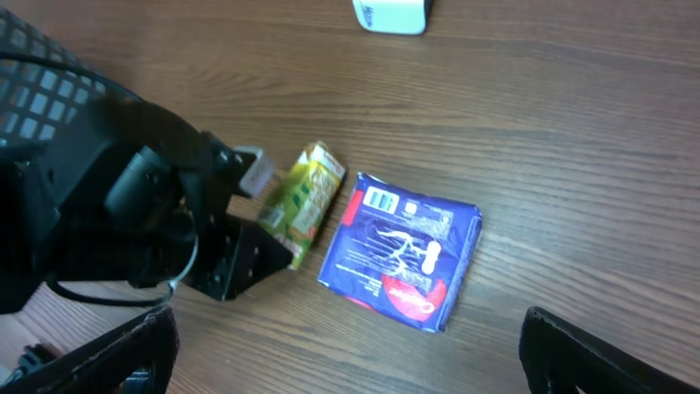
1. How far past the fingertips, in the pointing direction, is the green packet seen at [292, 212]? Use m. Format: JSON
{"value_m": 0.266}
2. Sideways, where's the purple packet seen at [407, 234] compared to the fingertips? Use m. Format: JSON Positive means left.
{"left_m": -0.055}
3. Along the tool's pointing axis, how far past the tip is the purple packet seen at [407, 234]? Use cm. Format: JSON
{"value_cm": 21.4}
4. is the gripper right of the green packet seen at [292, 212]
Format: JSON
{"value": true}
